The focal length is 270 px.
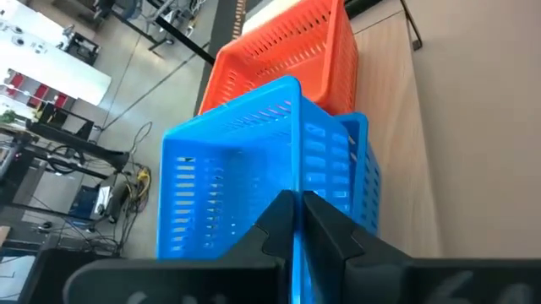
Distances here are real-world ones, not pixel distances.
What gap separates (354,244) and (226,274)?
0.038 meters

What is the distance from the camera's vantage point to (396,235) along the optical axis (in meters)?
0.189

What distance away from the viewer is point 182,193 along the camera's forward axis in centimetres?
21.1

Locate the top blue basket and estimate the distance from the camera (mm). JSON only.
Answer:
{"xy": [245, 169], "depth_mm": 219}

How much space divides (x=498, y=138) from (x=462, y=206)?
0.060m

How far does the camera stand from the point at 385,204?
0.203 meters

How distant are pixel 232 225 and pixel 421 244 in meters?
0.137

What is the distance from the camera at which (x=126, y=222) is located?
80.13 inches

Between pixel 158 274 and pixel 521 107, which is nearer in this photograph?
pixel 158 274

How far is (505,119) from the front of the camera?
214 millimetres

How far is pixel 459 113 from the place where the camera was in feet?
0.786

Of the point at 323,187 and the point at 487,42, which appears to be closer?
the point at 323,187

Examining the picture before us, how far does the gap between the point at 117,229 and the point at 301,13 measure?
2.306 metres

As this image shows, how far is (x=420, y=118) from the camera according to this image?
0.212 meters

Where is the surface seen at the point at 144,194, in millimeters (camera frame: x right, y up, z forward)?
(-961, -296, 2032)

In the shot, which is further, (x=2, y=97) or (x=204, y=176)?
(x=2, y=97)

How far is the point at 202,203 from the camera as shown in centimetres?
22.1

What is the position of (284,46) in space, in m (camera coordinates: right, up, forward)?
(0.012, 0.117, 0.293)
